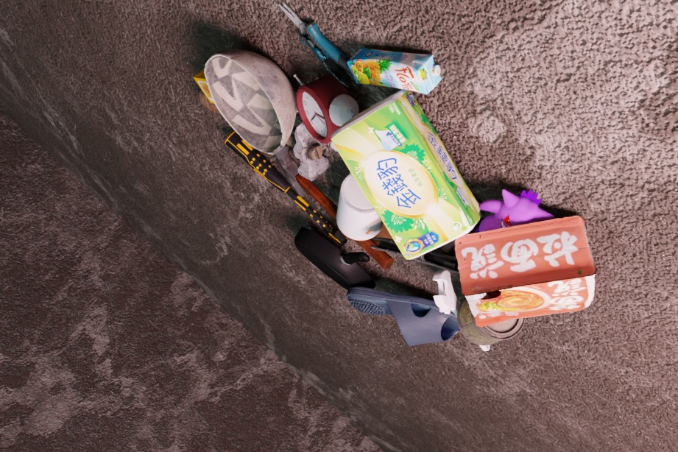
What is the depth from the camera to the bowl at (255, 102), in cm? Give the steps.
Opposite edges: (212, 55), (286, 143)
True size parallel to the image plane ≈ 18.2 cm
Size in the image = √((286 - 212)² + (143 - 55)²) = 115 px
Focal length ≈ 680 px
Distance = focal length · true size / size in the image = 680 · 18.2 / 115 = 107.6 cm
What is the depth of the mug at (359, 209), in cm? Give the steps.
Opposite edges: (342, 182), (376, 236)
True size parallel to the image plane ≈ 10.7 cm
Size in the image = √((376 - 342)² + (236 - 182)²) = 64 px
Distance = focal length · true size / size in the image = 680 · 10.7 / 64 = 113.7 cm
